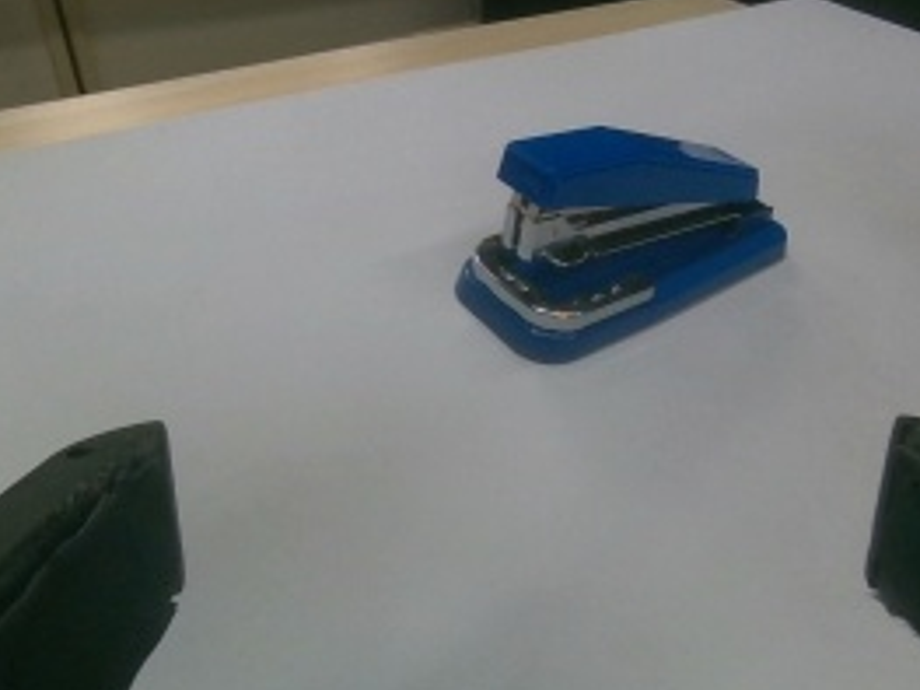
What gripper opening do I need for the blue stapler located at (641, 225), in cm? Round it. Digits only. 7
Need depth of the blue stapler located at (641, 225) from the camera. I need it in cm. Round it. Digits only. 27
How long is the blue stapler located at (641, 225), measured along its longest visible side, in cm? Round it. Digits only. 11
